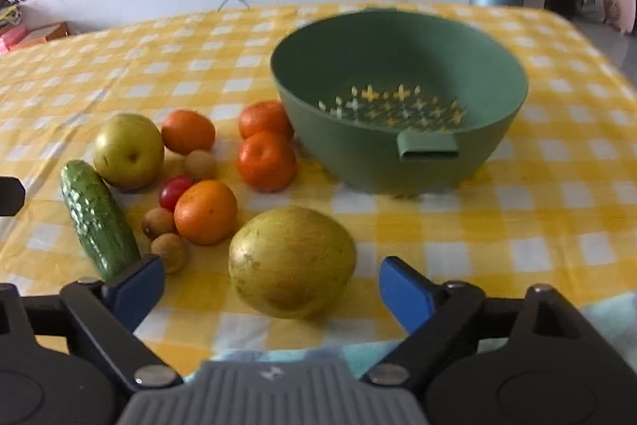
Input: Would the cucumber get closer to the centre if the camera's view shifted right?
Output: no
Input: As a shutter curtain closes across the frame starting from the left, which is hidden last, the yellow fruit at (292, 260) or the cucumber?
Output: the yellow fruit
